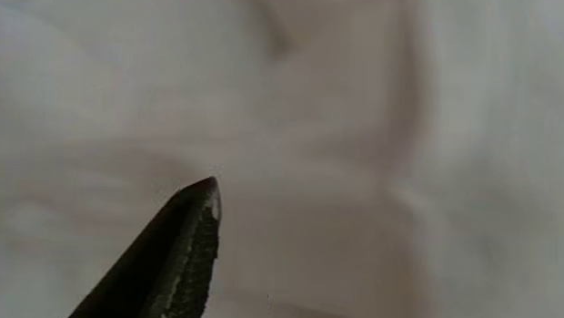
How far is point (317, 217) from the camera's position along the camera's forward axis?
229 mm

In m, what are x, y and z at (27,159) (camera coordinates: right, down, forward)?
(-0.087, 0.001, 0.217)

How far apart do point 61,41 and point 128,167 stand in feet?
0.19

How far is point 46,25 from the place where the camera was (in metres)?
0.25

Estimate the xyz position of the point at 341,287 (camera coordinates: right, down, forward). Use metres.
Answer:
(0.023, 0.048, 0.216)

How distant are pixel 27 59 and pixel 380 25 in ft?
0.51

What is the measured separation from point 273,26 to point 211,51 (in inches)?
1.29

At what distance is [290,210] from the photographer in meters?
0.23

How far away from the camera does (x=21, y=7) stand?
24.8 centimetres

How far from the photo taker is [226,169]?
0.23 m

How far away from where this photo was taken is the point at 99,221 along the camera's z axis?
215 mm

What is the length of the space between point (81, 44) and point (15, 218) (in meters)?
0.07

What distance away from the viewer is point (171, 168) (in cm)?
22.6

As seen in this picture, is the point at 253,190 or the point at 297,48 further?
the point at 297,48

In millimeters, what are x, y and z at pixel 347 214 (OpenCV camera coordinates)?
(26, 22, 233)

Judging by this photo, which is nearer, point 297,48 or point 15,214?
point 15,214

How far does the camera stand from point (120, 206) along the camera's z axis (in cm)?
21.5

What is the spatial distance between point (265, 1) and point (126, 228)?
12.3cm

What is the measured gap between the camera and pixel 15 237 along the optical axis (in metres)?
0.23

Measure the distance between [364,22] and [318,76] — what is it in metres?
0.04
